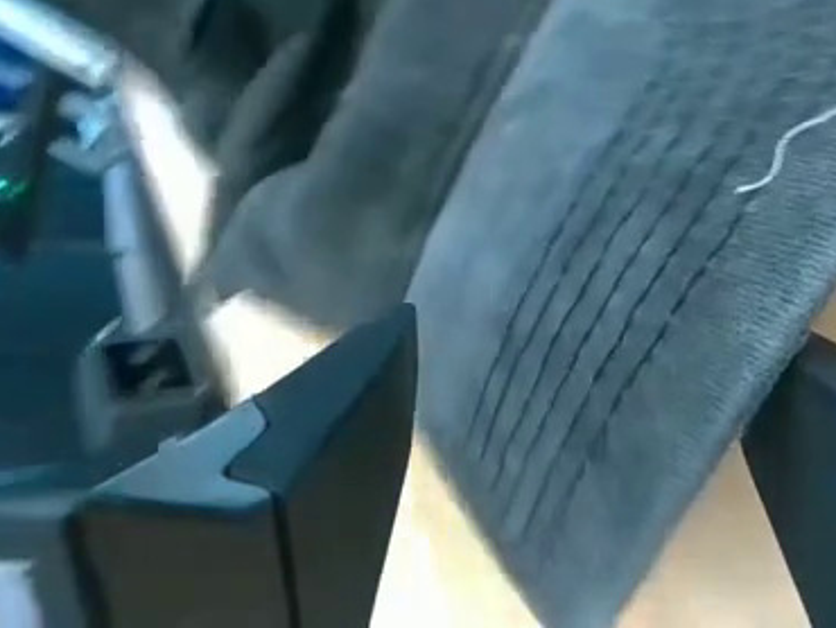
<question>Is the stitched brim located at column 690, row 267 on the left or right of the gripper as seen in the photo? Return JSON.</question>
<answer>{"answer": "right"}</answer>
